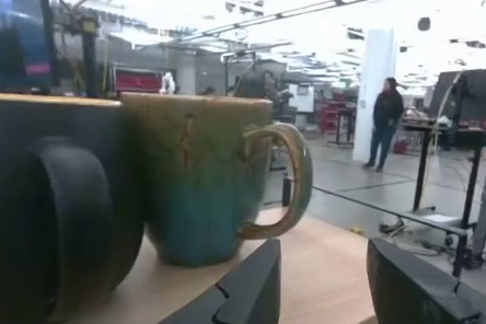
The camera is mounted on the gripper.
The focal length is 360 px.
In the direction the gripper is pointing, how far off is the dark mug seen at (42,209)?
=> approx. 3.1 cm
Which way should I jog the tool to line it up with the dark mug seen at (42,209), left or right?
=> left
